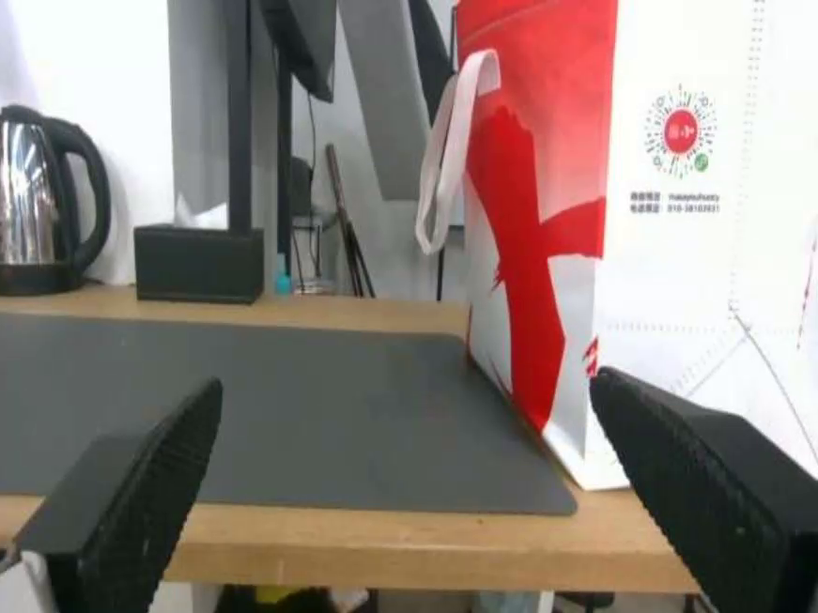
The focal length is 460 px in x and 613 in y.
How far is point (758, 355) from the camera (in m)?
0.312
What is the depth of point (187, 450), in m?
0.101
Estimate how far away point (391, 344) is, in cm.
64.9
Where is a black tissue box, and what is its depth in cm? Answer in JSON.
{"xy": [184, 264], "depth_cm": 79.2}
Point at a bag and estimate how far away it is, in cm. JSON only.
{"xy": [640, 209], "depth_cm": 29.9}
